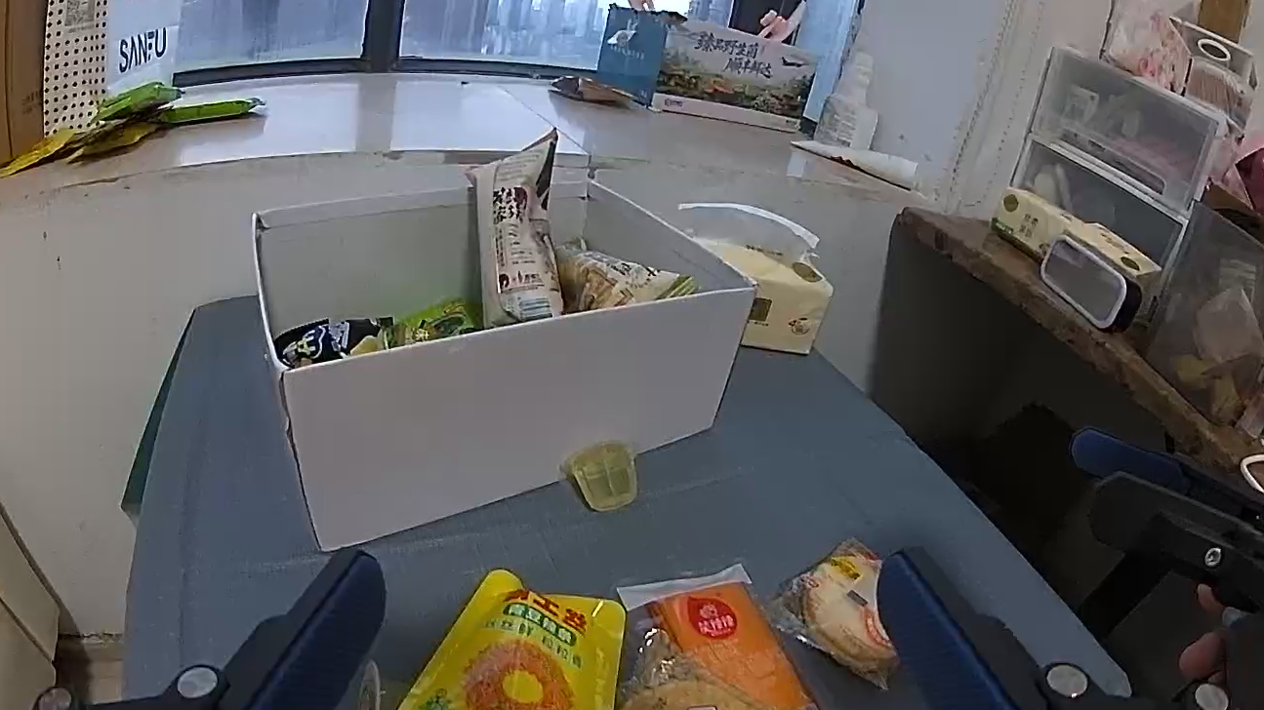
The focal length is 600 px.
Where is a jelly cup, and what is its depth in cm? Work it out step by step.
Pixel: (597, 473)
Opposite edges: (567, 479), (637, 474)
Span in pixels = √((637 − 567)² + (479 − 474)²) = 70 px
Physical span ≈ 4.2 cm
Depth = focal length × physical span ÷ span in pixels = 600 × 4.2 ÷ 70 = 36.0 cm
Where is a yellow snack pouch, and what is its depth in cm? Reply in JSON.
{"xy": [509, 696], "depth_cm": 21.4}
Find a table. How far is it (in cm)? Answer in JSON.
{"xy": [840, 483], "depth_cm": 42.2}
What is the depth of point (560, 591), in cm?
30.2
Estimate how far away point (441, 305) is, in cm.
46.1
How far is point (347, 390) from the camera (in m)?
0.241
